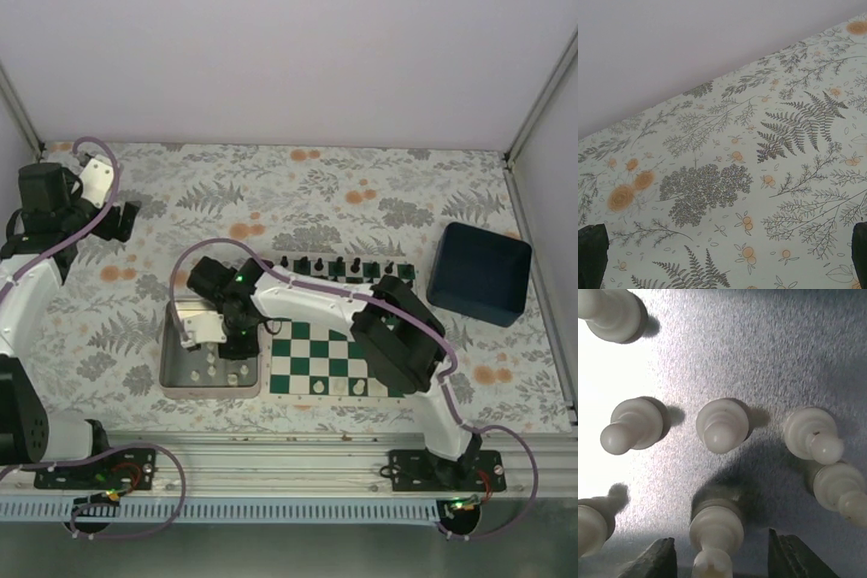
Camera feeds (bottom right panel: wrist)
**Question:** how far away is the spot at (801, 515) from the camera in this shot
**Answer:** 10.7 cm.

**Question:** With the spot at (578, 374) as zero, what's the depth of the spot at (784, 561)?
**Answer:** -2.0 cm.

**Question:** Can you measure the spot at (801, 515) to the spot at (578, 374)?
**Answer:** 8.6 cm.

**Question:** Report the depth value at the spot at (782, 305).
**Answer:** 9.3 cm.

